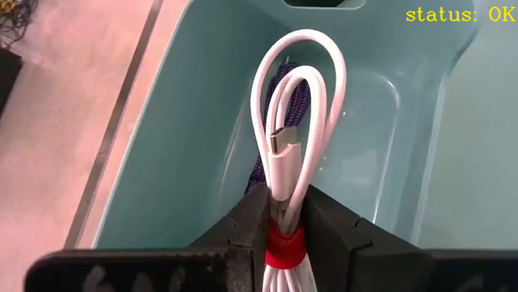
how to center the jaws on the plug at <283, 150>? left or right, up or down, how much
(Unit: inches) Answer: 0.1 to the left; 0.9 up
